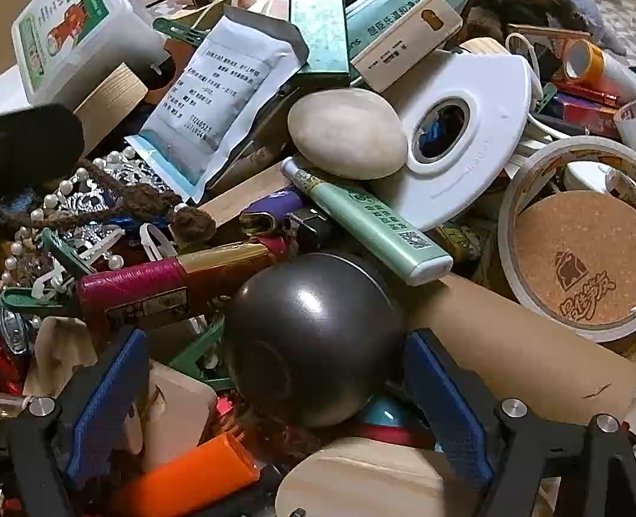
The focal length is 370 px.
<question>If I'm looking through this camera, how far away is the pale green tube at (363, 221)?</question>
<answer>Approximately 0.124 metres.</answer>
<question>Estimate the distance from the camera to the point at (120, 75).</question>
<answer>I'd estimate 0.159 metres.</answer>
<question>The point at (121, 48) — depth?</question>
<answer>About 0.169 metres.</answer>
